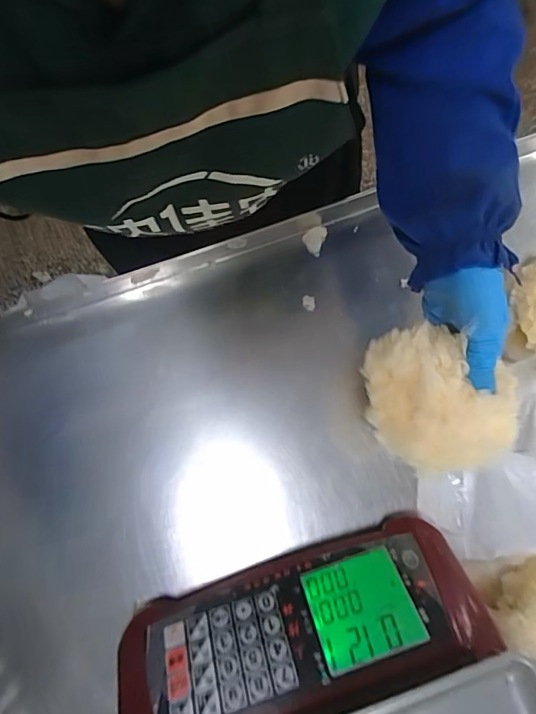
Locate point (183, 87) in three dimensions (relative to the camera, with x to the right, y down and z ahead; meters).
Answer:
(-0.047, -0.149, 0.252)

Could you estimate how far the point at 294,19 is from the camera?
230 mm

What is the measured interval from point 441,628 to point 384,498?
0.428 ft

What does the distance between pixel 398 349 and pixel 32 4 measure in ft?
0.996

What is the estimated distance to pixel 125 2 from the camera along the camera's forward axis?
8.40 inches

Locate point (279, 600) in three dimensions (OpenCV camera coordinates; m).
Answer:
(0.010, 0.223, 0.418)

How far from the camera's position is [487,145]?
1.120 feet

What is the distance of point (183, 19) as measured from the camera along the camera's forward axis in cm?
22.3

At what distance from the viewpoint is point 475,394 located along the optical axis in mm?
341

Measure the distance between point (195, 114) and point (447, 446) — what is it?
0.282 metres

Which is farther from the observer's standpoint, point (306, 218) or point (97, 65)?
point (306, 218)

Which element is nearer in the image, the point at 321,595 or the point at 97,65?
the point at 97,65

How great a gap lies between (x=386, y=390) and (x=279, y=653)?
0.241 meters

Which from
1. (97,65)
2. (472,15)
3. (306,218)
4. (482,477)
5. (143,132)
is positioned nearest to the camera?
(97,65)

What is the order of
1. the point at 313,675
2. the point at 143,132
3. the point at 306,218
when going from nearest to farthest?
the point at 143,132 < the point at 313,675 < the point at 306,218

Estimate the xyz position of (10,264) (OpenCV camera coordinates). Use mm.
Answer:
(-806, -289, 1424)

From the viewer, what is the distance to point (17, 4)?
0.201m

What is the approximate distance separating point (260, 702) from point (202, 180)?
0.404m

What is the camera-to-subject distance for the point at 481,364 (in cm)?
34.9

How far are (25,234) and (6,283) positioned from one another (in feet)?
0.553

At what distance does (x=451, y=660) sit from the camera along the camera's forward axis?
14.07 inches

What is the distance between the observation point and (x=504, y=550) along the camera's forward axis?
0.434 meters

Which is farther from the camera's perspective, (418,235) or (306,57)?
(418,235)
